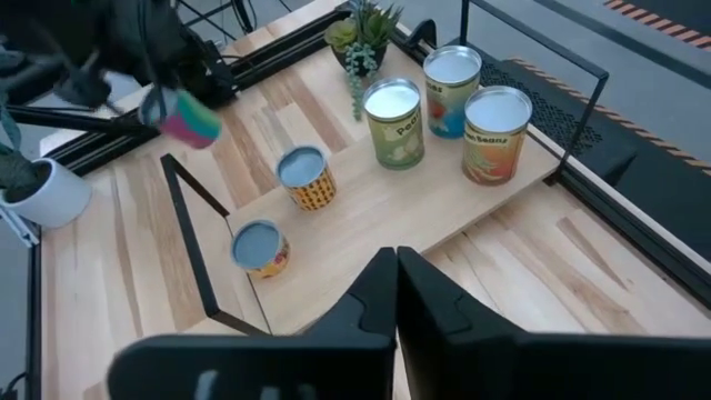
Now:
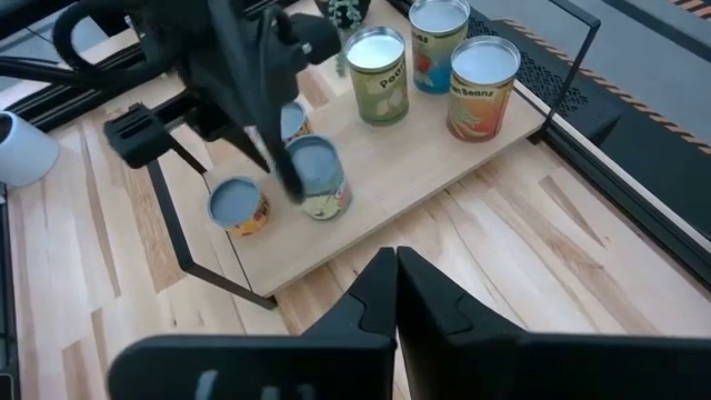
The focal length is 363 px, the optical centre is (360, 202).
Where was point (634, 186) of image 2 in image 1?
[655, 228]
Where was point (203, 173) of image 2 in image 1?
[226, 217]
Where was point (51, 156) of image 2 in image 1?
[84, 198]
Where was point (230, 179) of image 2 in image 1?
[252, 222]
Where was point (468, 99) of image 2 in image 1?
[482, 145]
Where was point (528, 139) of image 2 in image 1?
[543, 181]
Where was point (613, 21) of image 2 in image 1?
[622, 59]
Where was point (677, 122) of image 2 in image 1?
[695, 156]
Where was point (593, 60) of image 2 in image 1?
[607, 97]
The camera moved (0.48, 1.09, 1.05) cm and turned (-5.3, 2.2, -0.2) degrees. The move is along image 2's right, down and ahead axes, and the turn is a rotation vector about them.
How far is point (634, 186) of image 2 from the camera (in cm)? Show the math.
Same point in image 1: (655, 228)
Lens distortion: small
Corrected for the turn = (655, 228) rotated by (5.3, -2.2, 0.2) degrees = (632, 195)
Disparity in y = 195 - 186 = 9 px, too small to triangulate
Estimated depth ≈ 42.2 cm
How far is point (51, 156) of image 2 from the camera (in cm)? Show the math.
Same point in image 1: (84, 198)
Lens distortion: small
Corrected for the turn = (84, 198) rotated by (5.3, -2.2, 0.2) degrees = (60, 163)
Disparity in x = 60 - 51 = 9 px, too small to triangulate
Estimated depth ≈ 59.5 cm
